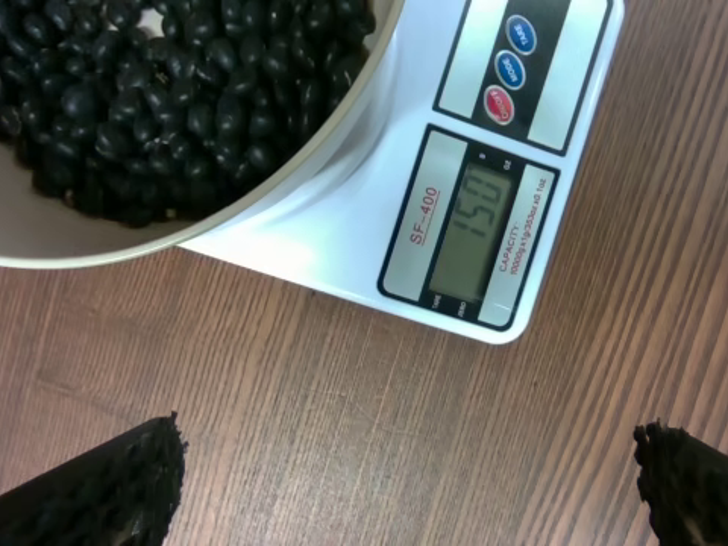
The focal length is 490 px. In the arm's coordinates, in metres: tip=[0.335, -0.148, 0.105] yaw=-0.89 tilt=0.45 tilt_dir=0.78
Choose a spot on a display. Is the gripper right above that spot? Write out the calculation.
Display: at (470, 228)
Where the gripper would land: (433, 352)
Offset right in the image ≈ 0.014 m
Offset up in the image ≈ 0.051 m
Image right, in the arm's axes = (cos(yaw), sin(yaw)) = (cos(-0.89), sin(-0.89)) = (0.629, -0.777)
Image up, in the arm's axes = (-sin(yaw), cos(yaw)) = (0.777, 0.629)
Move = offset right × image right + offset up × image up = 0.014 × (0.629, -0.777) + 0.051 × (0.777, 0.629) = (0.048, 0.021) m
Target = tip + move = (0.335, -0.148) + (0.048, 0.021) = (0.383, -0.127) m
Distance to move = √(0.048² + 0.021²) = 0.052 m
Lined up (within 0.02 m)? 0.052 ≥ 0.02, so no
